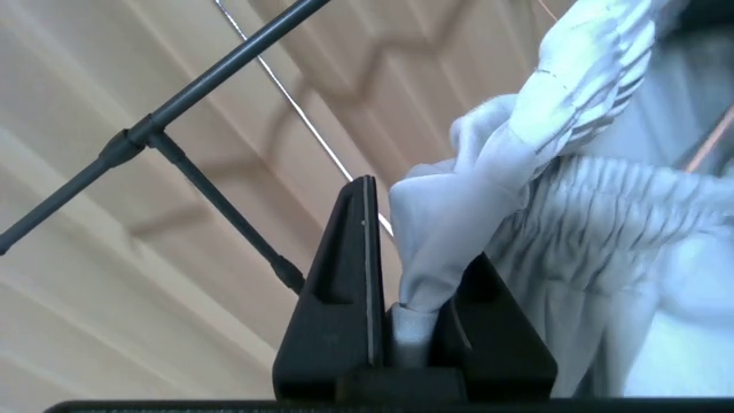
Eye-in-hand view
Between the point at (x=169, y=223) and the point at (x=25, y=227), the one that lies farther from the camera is the point at (x=169, y=223).
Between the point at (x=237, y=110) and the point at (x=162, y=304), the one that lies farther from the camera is the point at (x=162, y=304).
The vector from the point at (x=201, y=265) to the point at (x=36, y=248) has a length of 31cm.
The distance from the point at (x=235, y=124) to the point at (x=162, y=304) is 46cm.
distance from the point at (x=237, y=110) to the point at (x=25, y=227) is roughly 38cm
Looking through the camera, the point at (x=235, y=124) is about 72cm away.
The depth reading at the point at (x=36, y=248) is 74cm.
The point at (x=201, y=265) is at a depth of 83cm.
